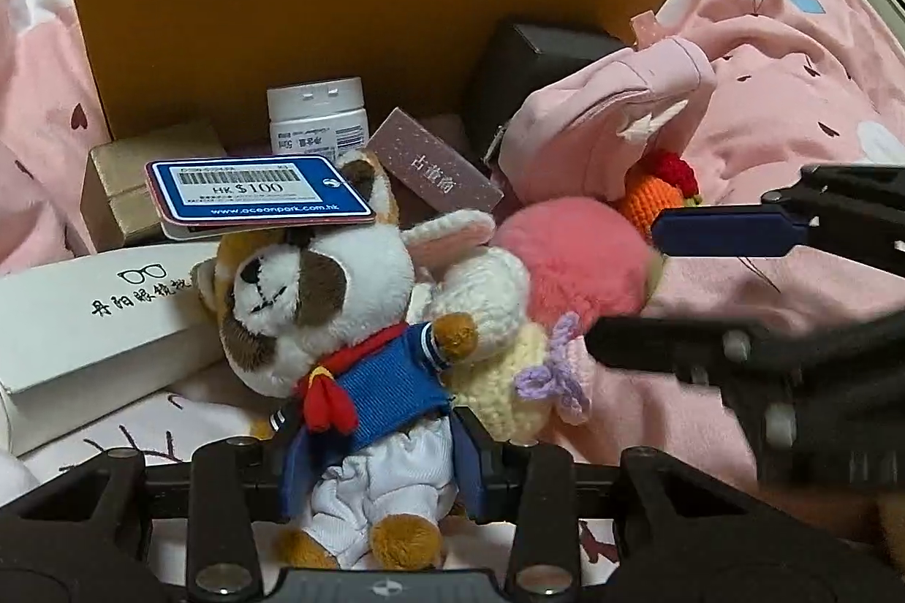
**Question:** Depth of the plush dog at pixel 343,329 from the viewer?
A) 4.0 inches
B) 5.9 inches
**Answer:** B

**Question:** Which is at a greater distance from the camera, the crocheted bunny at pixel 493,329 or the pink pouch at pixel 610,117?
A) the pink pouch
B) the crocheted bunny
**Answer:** A

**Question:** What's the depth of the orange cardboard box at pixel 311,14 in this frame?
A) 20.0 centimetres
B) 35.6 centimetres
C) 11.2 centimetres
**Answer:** A

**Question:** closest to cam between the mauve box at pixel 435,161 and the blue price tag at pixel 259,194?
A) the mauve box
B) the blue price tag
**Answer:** B

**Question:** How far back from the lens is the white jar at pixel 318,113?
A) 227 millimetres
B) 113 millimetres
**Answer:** A

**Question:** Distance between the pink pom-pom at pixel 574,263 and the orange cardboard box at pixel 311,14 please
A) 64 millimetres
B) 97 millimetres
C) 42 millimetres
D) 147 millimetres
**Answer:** D

